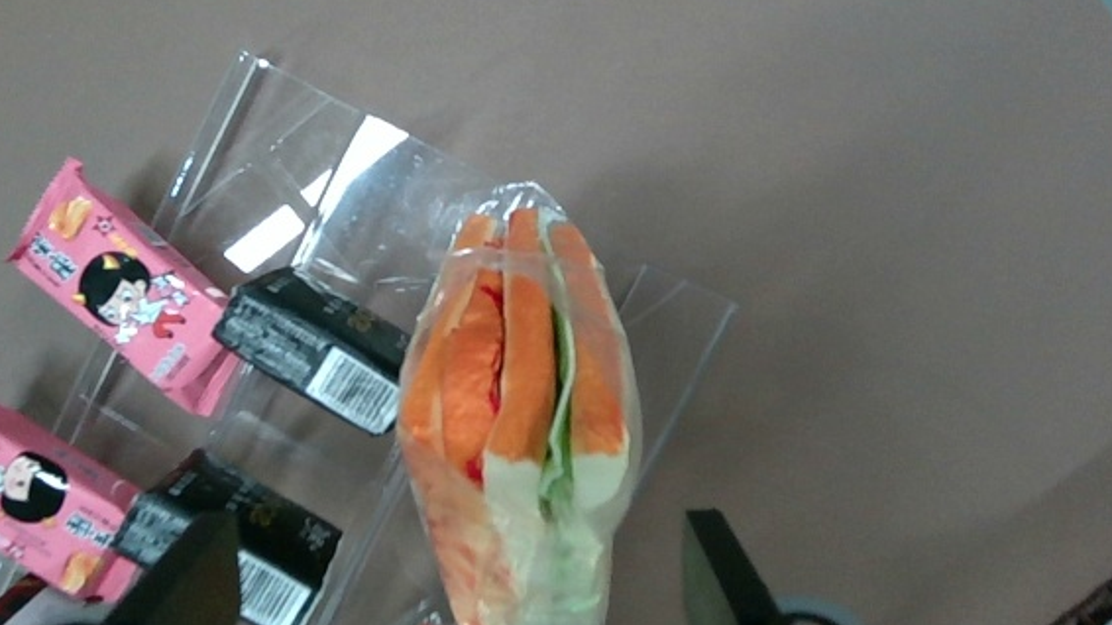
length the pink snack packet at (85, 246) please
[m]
0.116m
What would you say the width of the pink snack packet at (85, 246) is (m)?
0.051m
